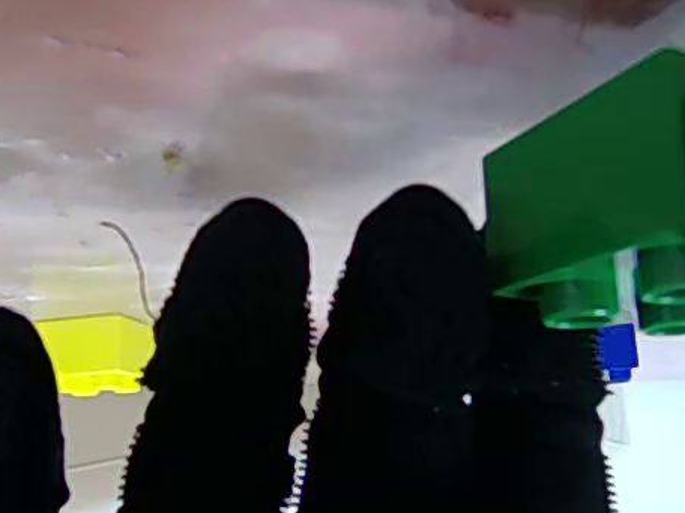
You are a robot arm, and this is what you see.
(1) Quick one: point (642,420) or point (179,12), which is farther out from the camera? Use a full sentence.
Solution: Checking point (179,12) against point (642,420), the farther from the camera turns out to be point (642,420).
(2) Which has the lower depth value, point (637,243) or point (636,446)? Use a full sentence.
Solution: Weighing point (637,243) against point (636,446) for camera distance, the nearer is point (637,243).
(3) For this image, determine the depth of point (473,47). Use a full sentence.
Solution: The image puts point (473,47) at a depth of 10.4 cm.
(4) how much further is point (128,327) than point (598,167) from the cam
Use a full sentence.
Solution: Along the optical axis, point (128,327) is offset behind point (598,167) by 17.9 cm.
(5) Distance of point (642,420) relative to point (598,167)? Use a full sentence.
Solution: Between point (598,167) and point (642,420), the distance is 66.1 cm.
(6) What distance is there between point (473,47) and point (636,446)? Use a full sentence.
Solution: The Euclidean distance from point (473,47) to point (636,446) measures 65.3 cm.
